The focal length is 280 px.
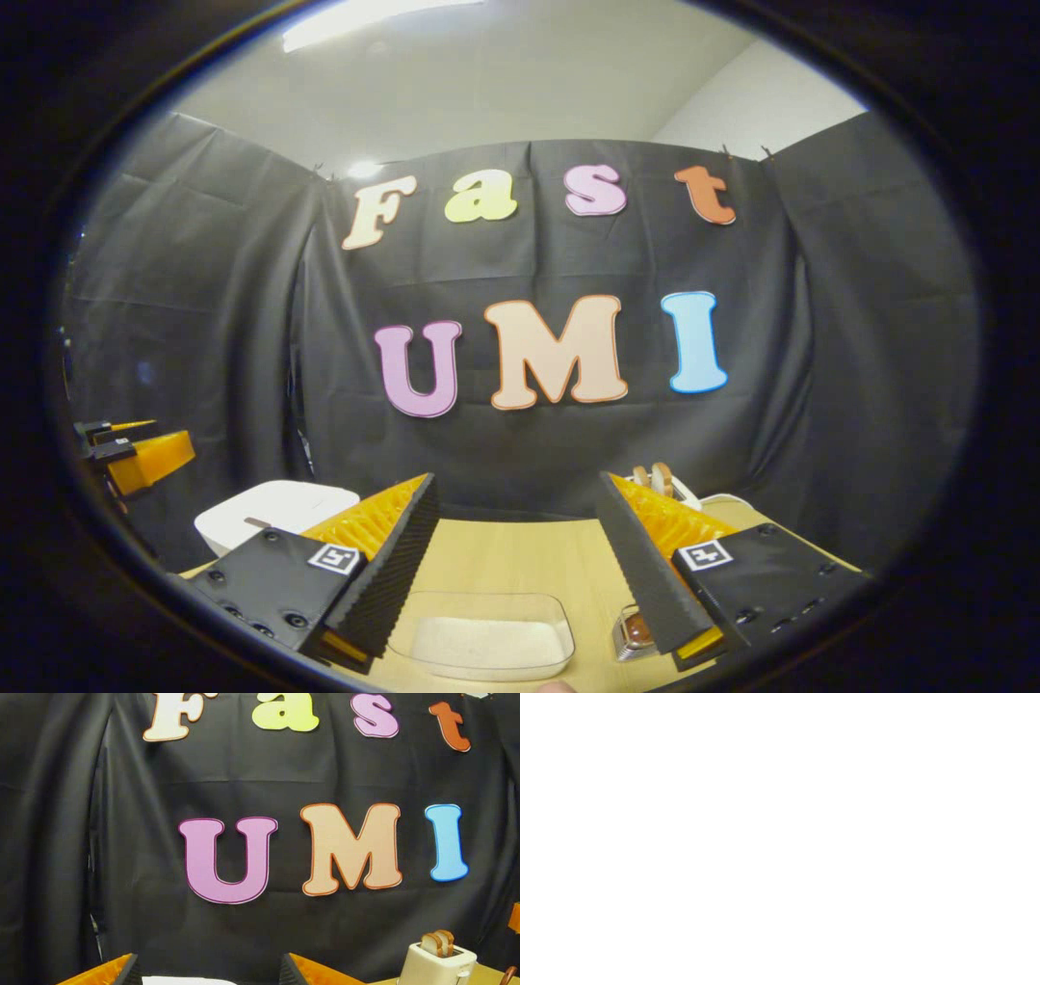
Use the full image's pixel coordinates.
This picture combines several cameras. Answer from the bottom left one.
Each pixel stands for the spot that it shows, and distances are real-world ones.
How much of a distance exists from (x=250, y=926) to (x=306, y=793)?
48.4cm

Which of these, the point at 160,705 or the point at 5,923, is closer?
the point at 5,923

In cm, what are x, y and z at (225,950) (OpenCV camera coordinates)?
(-9.5, 39.4, 78.9)

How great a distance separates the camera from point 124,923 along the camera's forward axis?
2.519ft

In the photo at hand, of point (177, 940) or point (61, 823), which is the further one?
point (177, 940)

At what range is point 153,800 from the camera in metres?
0.847

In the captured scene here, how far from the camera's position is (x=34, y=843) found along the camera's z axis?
0.547m

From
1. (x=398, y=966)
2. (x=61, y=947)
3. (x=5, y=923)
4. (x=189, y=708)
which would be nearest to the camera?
(x=5, y=923)

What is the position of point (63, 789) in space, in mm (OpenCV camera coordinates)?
(-584, -171, 669)

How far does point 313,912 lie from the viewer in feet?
2.604

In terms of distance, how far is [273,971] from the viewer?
0.783m

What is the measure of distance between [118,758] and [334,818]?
2.479ft

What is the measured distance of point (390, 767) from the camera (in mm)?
826

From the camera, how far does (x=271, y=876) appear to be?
0.805m

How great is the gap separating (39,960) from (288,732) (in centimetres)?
110.4

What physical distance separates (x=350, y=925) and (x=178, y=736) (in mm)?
920

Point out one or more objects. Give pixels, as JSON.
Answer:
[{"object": "wooden spoon", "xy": [505, 980]}, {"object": "toaster", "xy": [435, 969]}]

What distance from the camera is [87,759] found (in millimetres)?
752
